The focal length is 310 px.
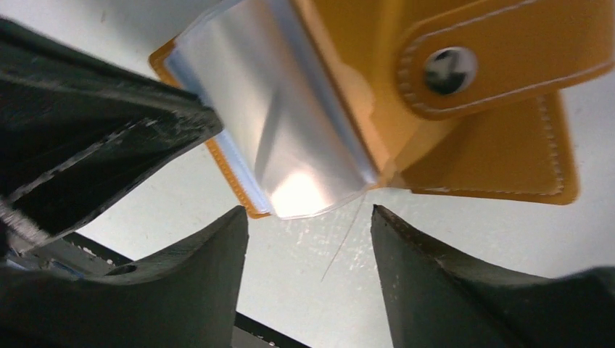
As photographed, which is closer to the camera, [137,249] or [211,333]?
[211,333]

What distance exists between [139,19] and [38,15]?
6.9 cm

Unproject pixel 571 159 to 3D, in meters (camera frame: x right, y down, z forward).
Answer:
(0.092, -0.006, 0.108)

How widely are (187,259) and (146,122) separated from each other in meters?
0.066

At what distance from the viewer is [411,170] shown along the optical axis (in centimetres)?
13.5

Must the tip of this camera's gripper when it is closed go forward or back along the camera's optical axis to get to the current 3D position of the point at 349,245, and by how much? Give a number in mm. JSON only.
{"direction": "forward", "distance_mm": 33}

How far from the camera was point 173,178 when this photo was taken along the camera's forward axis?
0.204 m

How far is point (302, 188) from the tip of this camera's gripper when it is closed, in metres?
0.012

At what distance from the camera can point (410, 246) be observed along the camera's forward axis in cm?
9.4

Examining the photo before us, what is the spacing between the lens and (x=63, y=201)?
117 millimetres

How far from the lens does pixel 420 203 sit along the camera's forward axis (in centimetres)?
15.0

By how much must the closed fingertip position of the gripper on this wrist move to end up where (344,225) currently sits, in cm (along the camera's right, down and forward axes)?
(2.0, 1.1, 2.6)

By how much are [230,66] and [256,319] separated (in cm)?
22.2

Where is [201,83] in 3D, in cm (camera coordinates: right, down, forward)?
(-5.0, -4.2, 14.3)

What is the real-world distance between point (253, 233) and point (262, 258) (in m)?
0.024

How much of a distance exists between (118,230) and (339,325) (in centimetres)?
20.3

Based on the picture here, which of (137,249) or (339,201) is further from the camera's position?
(137,249)

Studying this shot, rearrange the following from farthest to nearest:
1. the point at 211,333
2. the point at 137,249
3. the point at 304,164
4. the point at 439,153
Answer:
the point at 137,249 > the point at 304,164 > the point at 439,153 > the point at 211,333

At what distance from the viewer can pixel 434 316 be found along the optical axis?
0.247ft

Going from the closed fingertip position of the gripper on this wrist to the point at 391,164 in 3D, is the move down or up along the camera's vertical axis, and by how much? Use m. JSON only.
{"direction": "up", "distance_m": 0.022}

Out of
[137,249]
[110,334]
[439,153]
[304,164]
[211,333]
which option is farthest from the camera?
[137,249]

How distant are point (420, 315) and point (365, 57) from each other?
0.296ft

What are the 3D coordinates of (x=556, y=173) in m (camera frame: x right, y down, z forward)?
(0.087, -0.001, 0.108)

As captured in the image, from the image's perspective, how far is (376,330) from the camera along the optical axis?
21.9 cm

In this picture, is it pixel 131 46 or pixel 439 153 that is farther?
pixel 131 46

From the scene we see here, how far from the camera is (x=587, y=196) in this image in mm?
122

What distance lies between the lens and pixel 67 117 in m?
0.105
